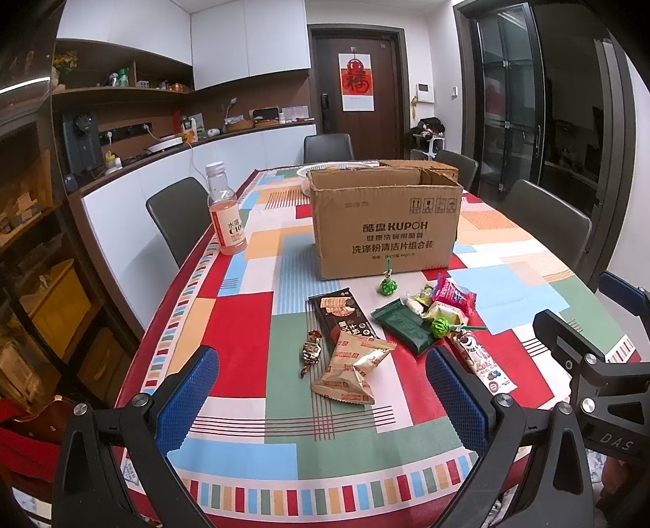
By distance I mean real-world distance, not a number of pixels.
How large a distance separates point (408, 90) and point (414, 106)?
18.5 centimetres

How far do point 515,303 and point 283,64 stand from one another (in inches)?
87.88

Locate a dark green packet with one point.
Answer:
(405, 327)

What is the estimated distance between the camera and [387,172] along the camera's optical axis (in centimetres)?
45.8

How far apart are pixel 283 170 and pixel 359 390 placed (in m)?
1.24

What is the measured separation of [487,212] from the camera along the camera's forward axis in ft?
2.10

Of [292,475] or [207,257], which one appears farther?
[207,257]

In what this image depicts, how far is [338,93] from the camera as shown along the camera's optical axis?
84.75 inches

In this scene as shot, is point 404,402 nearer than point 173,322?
Yes

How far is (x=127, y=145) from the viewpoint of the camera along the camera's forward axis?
119.2cm

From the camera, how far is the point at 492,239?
502mm

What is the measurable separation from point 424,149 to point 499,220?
1928 mm

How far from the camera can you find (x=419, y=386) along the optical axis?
23.8 centimetres

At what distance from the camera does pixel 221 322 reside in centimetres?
34.3

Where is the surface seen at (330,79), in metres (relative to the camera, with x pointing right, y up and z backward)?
(0.066, 1.889, -2.067)

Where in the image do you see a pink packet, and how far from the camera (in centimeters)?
[454,299], 31.7 centimeters

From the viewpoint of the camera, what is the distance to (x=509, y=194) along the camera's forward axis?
699mm

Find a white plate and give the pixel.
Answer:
(304, 172)

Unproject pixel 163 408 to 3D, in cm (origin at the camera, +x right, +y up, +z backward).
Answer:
(-5.2, -4.6, -5.8)

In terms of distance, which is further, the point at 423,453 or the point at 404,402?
the point at 404,402

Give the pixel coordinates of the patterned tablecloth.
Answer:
[243, 358]

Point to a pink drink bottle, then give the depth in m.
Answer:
(225, 211), 0.468 m

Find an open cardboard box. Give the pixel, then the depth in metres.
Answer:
[386,227], 0.362 metres
